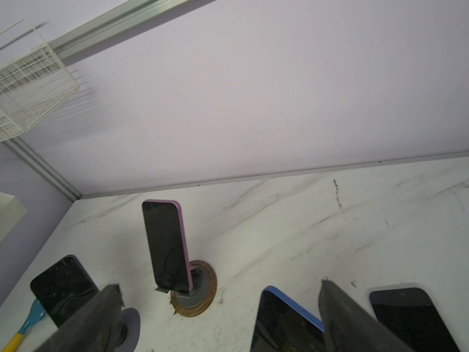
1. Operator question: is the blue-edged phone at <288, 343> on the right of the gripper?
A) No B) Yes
B)
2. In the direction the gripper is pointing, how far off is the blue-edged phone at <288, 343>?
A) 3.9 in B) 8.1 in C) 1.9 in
C)
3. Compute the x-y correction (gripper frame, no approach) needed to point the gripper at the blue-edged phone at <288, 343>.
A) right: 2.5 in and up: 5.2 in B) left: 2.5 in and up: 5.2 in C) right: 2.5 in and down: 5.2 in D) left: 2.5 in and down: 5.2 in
C)
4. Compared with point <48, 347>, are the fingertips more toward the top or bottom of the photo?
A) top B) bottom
A)
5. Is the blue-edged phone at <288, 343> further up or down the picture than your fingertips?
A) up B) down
B)
